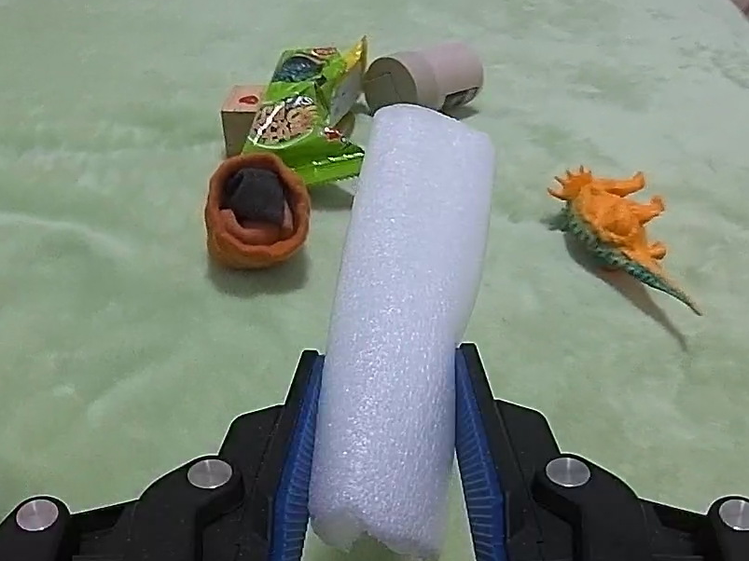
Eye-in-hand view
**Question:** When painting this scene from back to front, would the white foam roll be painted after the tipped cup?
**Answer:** yes

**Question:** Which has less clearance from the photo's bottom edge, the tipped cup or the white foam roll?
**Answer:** the white foam roll

